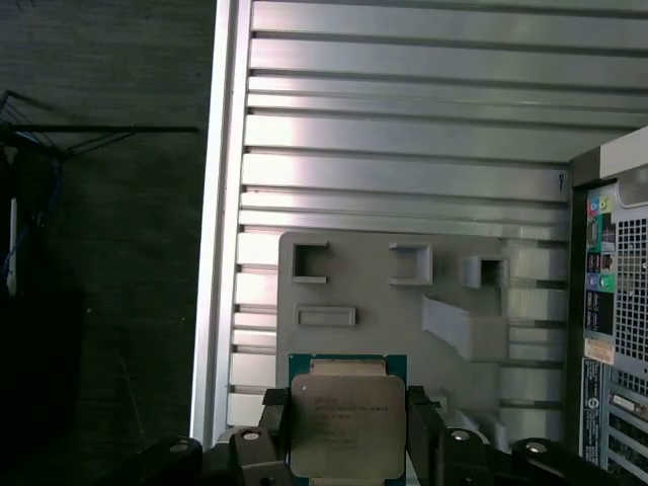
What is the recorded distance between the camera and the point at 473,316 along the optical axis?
0.839 feet

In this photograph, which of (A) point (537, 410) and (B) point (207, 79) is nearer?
(A) point (537, 410)

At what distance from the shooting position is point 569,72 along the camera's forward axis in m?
0.404

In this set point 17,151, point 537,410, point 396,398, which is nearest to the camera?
point 396,398

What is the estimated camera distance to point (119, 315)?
1.242 meters

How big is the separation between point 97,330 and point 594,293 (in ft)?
4.292

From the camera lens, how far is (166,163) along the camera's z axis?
1.264 meters

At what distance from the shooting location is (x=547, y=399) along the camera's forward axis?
0.395 meters

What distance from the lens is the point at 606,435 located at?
0.364m

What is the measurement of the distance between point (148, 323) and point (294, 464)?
1.222m

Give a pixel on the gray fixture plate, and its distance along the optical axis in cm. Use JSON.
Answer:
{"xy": [405, 305], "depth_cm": 39.1}

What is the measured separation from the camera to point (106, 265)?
125.3 cm

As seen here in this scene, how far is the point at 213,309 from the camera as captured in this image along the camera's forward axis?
1.314 ft

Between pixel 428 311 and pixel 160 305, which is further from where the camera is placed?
pixel 160 305

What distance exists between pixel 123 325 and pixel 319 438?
1266mm

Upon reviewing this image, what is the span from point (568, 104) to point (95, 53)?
4.676ft

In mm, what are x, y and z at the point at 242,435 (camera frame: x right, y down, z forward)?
(-22, 53, 111)

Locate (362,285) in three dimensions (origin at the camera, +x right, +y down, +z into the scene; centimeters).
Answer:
(4.0, 3.7, 39.2)
